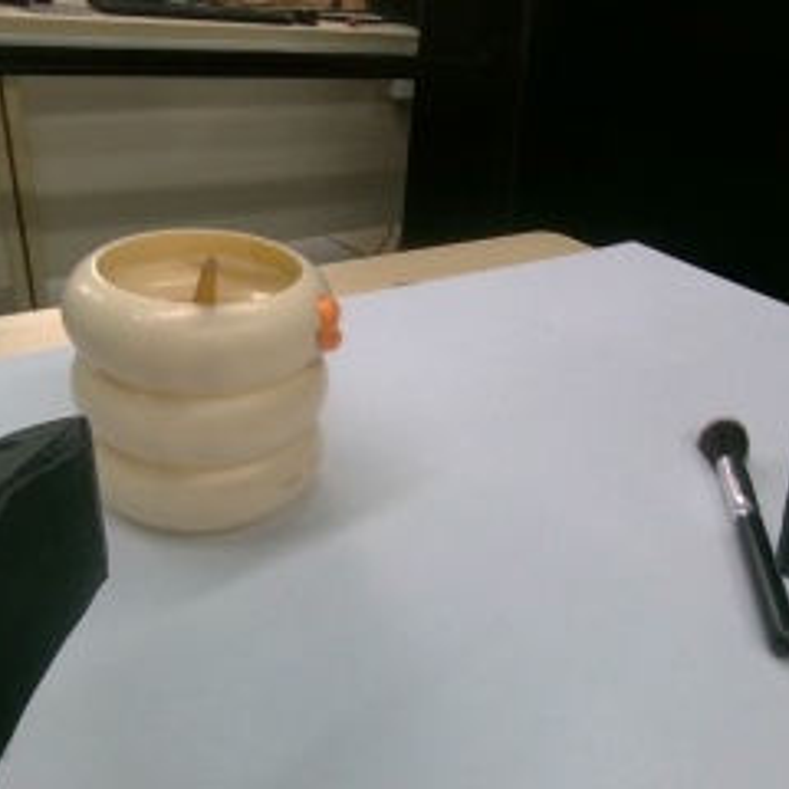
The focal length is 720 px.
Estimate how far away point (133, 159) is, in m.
1.485
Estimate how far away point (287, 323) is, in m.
0.257
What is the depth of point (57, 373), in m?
0.379
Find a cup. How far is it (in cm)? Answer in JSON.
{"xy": [198, 382], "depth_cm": 24.8}
